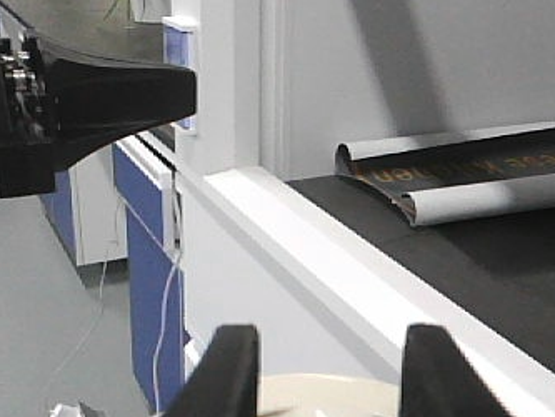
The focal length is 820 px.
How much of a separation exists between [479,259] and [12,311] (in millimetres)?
1889

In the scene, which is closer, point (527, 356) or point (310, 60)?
point (527, 356)

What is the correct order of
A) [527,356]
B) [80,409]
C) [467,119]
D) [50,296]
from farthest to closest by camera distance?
[50,296] → [80,409] → [467,119] → [527,356]

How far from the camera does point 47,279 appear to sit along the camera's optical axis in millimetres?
2558

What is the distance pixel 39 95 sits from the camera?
35.6 centimetres

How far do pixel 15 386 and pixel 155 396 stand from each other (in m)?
0.475

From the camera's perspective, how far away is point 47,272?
102.61 inches

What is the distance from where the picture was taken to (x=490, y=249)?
2.501ft

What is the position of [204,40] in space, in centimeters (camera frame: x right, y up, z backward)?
(-7.1, 16.5, -80.8)

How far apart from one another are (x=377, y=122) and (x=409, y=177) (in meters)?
0.092

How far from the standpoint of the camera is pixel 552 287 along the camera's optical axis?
2.206 feet

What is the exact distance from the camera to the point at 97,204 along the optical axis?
7.946 feet

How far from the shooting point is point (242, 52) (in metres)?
0.818

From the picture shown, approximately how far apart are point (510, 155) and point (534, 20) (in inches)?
7.02

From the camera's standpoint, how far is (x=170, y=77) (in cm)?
36.9

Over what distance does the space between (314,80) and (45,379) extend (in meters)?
1.448

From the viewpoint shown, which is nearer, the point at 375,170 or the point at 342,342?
the point at 342,342

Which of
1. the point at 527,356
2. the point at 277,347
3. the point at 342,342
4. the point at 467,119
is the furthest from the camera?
the point at 467,119

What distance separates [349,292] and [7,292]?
2.038 m

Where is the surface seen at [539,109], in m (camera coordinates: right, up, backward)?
(0.319, 0.121, -0.977)

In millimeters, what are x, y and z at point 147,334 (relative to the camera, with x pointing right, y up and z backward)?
(-264, -260, -1726)

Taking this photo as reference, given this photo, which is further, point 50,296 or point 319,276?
point 50,296

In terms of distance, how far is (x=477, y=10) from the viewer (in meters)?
0.902
